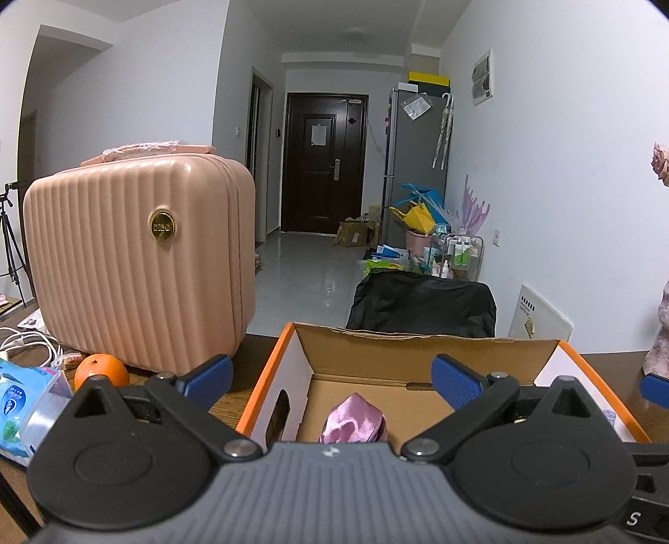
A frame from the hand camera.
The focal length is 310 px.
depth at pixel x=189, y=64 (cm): 196
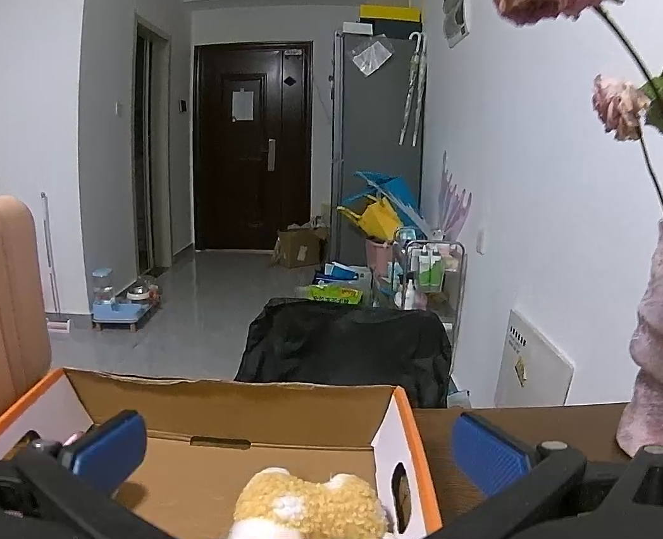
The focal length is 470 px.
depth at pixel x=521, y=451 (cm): 10
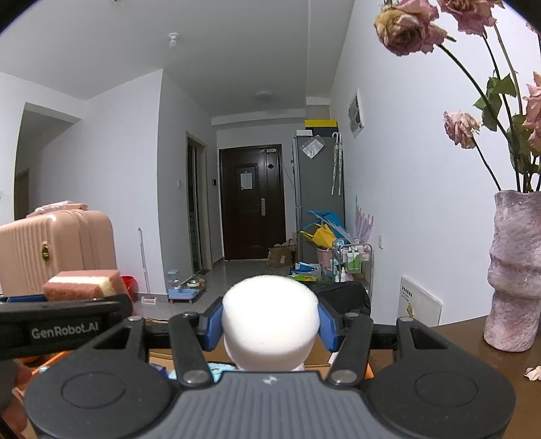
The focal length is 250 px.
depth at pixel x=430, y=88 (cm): 70
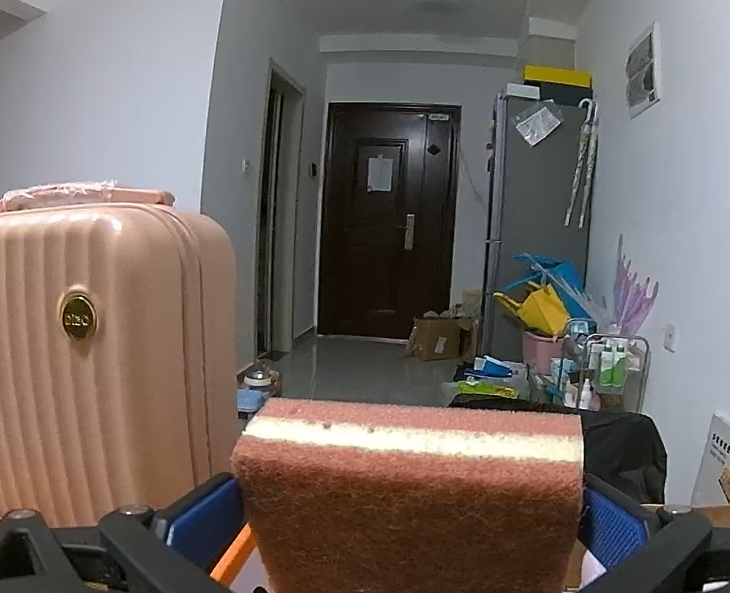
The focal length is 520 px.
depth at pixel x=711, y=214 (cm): 124
